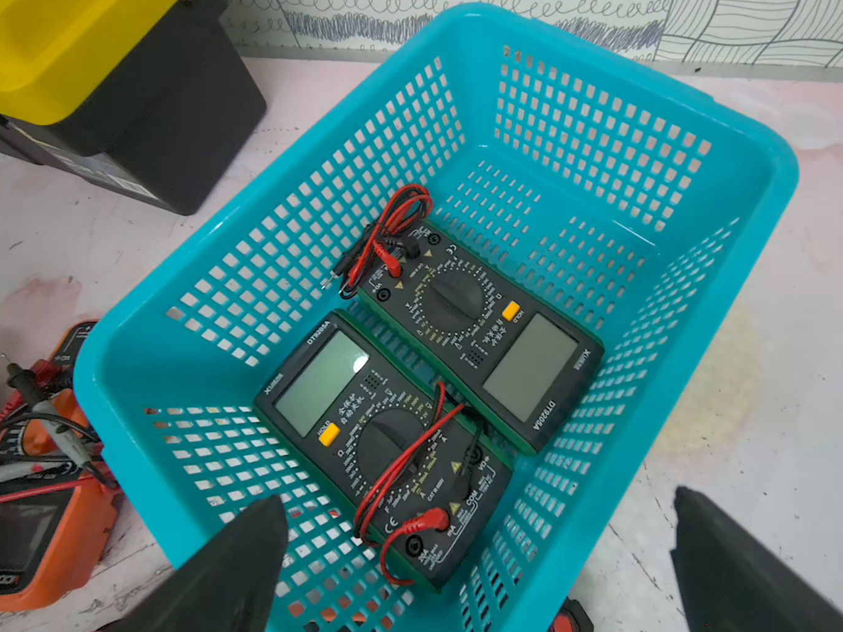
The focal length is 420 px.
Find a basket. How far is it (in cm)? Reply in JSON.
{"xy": [611, 187], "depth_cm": 33.1}
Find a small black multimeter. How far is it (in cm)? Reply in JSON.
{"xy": [520, 360], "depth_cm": 27.9}
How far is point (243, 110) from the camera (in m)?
0.409
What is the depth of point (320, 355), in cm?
29.4
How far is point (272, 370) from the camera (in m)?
0.317
